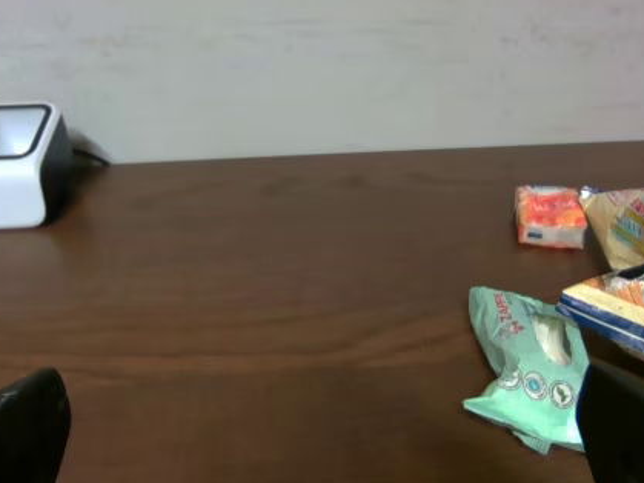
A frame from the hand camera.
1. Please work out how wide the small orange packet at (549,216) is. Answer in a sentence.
The breadth of the small orange packet at (549,216) is about 2.2 inches.
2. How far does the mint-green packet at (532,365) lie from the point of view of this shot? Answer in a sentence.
The depth of the mint-green packet at (532,365) is 10.7 inches.
